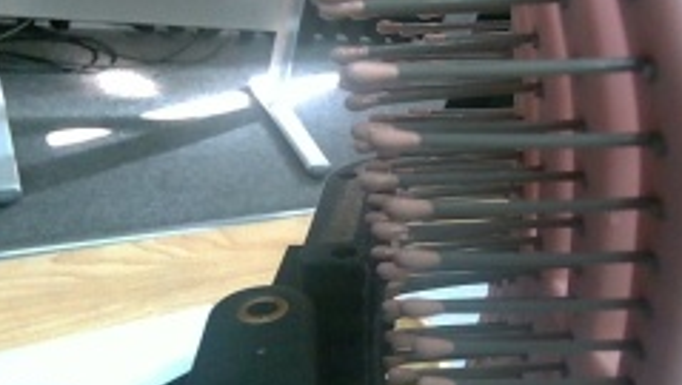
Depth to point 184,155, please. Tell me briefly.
Looks like 1.68 m.
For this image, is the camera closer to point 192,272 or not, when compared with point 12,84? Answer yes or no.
yes
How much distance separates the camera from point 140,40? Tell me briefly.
2.13 m from the camera.
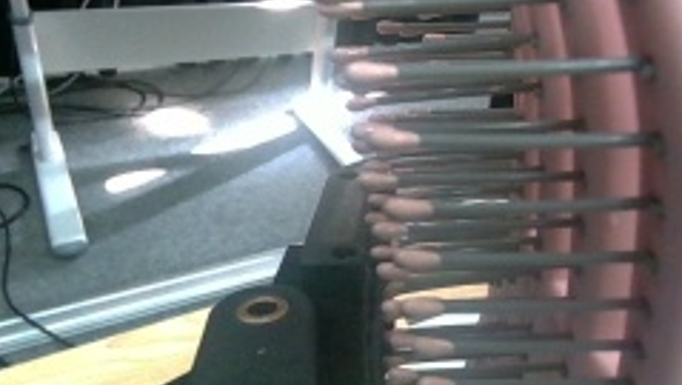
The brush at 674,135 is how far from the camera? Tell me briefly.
The camera is 0.05 m from the brush at 674,135.
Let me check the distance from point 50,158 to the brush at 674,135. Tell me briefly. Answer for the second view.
Close to 1.74 m.
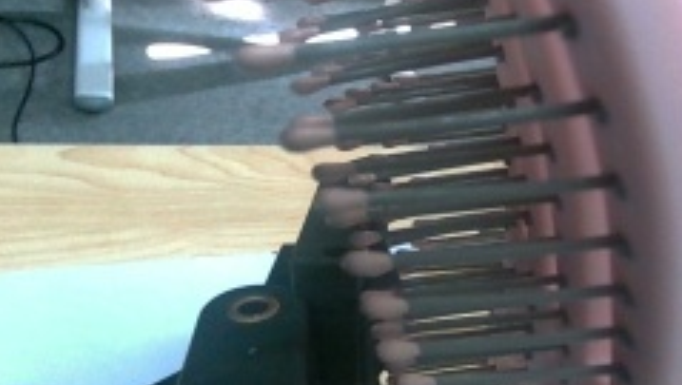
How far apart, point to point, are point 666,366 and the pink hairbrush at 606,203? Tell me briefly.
Estimated: 0.02 m.
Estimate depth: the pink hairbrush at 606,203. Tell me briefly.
That's 0.05 m.
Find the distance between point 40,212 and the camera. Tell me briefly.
Estimated at 0.29 m.
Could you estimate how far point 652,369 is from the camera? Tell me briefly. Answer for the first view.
Estimated at 0.06 m.
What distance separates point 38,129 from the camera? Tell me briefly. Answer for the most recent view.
1.23 m from the camera.
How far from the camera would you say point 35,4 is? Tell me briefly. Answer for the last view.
I'd say 1.52 m.
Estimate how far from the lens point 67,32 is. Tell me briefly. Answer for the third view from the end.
Its depth is about 2.05 m.
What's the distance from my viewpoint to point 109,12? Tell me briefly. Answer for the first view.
Around 1.63 m.
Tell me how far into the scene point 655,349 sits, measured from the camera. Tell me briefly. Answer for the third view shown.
Estimated at 0.06 m.
